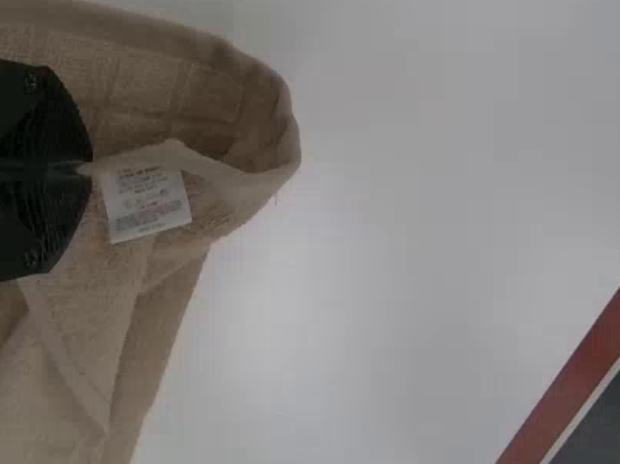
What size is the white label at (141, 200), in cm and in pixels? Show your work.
True size ≈ 3.4 cm
Opposite edges: (105, 209), (184, 190)
Size in pixels = √((184 − 105)² + (209 − 190)²) = 81 px
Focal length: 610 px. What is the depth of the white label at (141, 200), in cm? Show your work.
Distance from the camera = focal length × true size / size in pixels = 610 × 3.4 / 81 = 25.6 cm
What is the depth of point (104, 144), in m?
0.262
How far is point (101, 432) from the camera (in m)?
0.324
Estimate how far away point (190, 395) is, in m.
0.369
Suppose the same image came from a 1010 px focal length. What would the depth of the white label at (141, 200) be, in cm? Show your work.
Distance from the camera = focal length × true size / size in pixels = 1010 × 3.4 / 81 = 42.4 cm
